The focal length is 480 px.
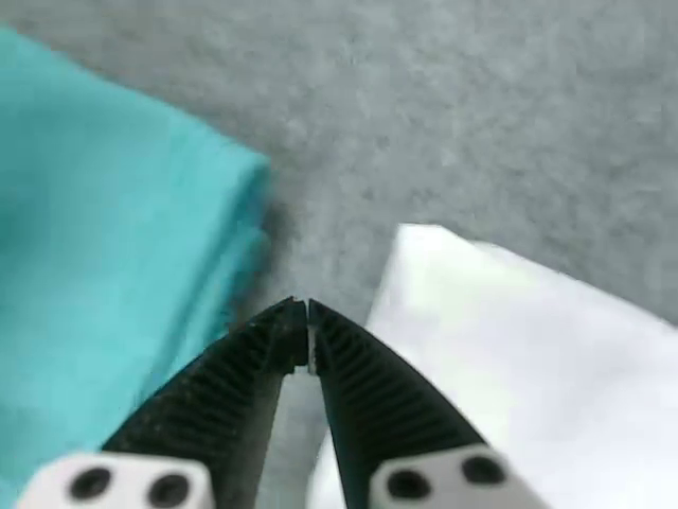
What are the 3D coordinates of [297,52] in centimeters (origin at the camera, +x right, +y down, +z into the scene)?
(-1.3, -7.2, 17.7)

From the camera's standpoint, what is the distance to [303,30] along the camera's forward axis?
0.579ft

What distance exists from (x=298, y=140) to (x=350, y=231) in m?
0.040

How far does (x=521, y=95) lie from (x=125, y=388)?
0.181 meters

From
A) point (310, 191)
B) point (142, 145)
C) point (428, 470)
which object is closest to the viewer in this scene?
point (428, 470)

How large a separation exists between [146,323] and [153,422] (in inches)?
3.03

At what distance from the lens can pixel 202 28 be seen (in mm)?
171

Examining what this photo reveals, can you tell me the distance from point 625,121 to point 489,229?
72 mm

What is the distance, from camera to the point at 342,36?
179 millimetres

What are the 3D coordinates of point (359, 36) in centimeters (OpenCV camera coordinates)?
(1.0, -7.9, 17.9)

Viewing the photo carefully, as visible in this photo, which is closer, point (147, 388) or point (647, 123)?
point (147, 388)

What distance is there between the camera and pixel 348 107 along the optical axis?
0.182 metres

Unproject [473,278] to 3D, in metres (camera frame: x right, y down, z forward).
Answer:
(0.052, 0.011, 0.180)

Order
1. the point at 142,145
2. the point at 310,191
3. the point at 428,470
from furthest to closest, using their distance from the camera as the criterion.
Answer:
the point at 310,191, the point at 142,145, the point at 428,470

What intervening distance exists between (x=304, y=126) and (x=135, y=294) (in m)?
0.084

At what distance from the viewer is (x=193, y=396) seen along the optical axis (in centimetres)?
9.5

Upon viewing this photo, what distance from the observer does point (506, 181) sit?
19.3 cm

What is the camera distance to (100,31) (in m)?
0.167

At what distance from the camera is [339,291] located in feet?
0.619

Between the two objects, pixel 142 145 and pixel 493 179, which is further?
pixel 493 179

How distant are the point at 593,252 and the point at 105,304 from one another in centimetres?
19.0

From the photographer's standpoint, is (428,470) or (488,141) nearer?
(428,470)

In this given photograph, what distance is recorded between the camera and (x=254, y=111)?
0.580ft
